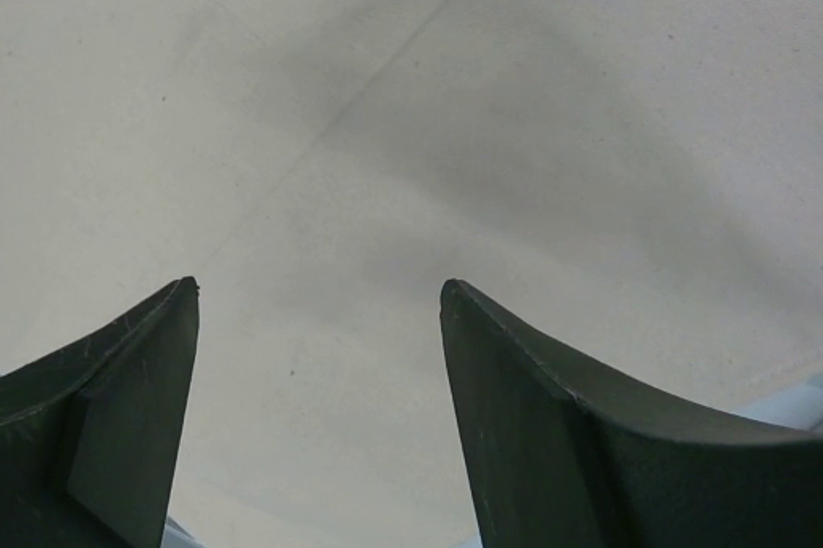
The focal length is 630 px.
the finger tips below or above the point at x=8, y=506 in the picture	above
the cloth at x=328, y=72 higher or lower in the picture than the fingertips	higher
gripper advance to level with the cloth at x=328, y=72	7.6 centimeters
